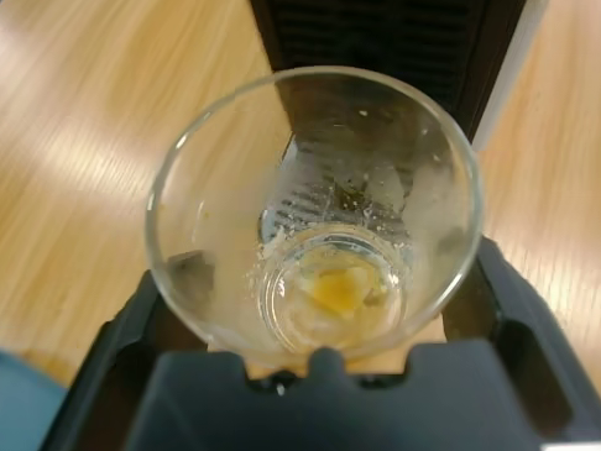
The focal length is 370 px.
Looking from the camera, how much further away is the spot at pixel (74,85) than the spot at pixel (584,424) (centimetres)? approx. 23.4 centimeters
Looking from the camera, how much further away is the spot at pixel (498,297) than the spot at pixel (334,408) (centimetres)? approx. 3.2 centimeters
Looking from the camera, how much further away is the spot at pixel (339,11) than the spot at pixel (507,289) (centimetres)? approx. 4.7 centimeters
